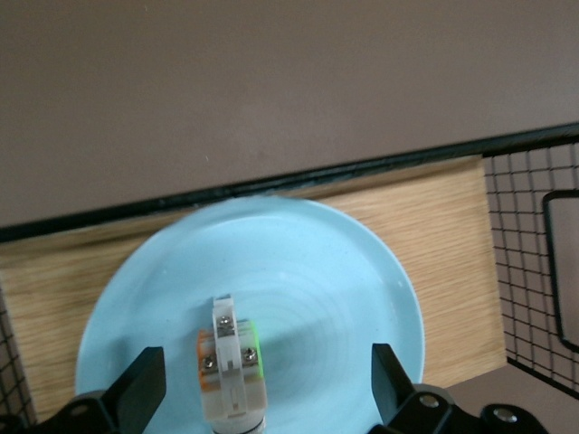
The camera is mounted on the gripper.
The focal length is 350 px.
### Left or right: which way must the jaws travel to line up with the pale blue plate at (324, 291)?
right

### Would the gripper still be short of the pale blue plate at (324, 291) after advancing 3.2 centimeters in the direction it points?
yes

